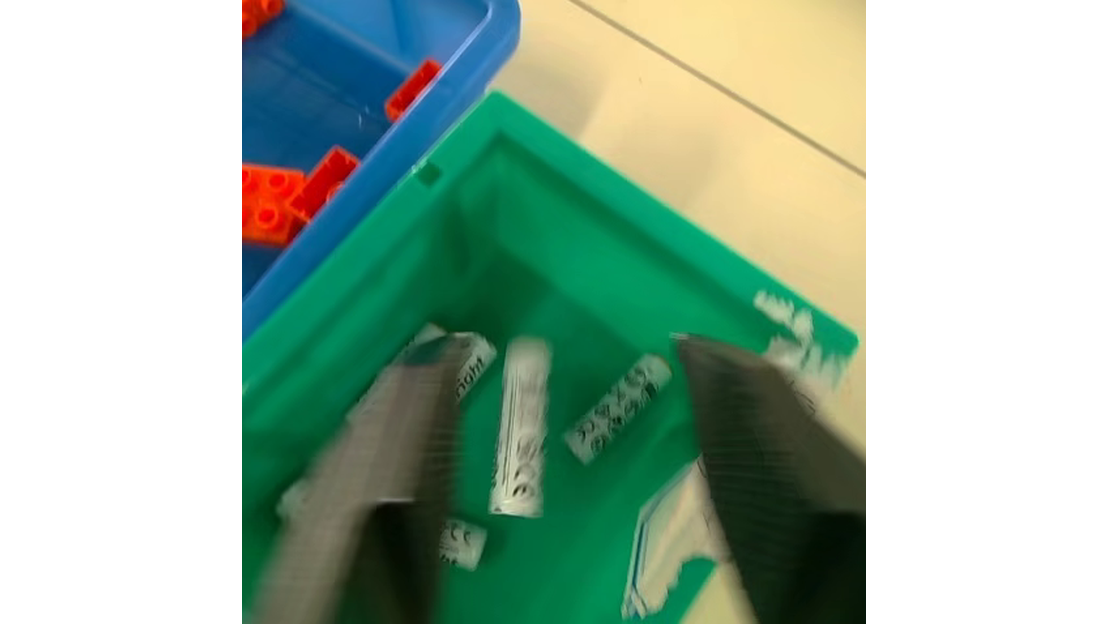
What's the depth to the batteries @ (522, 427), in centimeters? 16.8 centimeters, roughly.
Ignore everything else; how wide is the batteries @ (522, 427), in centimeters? 1.6 centimeters or so.
